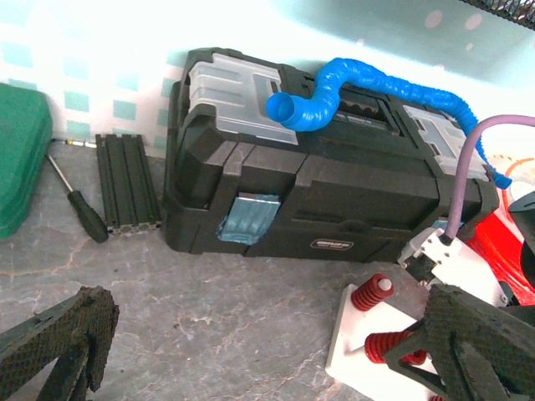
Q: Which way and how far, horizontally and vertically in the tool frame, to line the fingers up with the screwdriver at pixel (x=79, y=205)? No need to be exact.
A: Left by 230 millimetres and down by 93 millimetres
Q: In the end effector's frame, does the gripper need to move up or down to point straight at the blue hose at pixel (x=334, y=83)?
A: Up
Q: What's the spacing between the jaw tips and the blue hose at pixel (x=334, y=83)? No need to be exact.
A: 304 millimetres
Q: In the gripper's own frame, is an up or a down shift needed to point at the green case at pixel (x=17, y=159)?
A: Down
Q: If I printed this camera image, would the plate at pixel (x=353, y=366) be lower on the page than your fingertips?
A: Yep
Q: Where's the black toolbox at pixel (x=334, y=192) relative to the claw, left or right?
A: Right
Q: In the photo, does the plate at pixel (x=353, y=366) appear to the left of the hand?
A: Nope
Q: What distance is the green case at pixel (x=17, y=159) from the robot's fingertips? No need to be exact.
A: 378 millimetres
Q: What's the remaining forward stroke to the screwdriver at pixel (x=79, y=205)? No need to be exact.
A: 268 millimetres
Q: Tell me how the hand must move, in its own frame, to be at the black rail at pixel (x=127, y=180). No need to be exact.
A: Left by 193 millimetres, down by 82 millimetres and forward by 319 millimetres
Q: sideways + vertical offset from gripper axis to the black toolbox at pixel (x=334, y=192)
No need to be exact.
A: Right by 59 millimetres and down by 61 millimetres
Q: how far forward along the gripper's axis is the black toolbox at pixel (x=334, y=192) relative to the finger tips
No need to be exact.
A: 233 millimetres
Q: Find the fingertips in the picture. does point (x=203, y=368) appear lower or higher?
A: Lower
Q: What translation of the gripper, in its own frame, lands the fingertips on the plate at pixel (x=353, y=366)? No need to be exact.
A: Right by 90 millimetres, down by 259 millimetres and forward by 186 millimetres
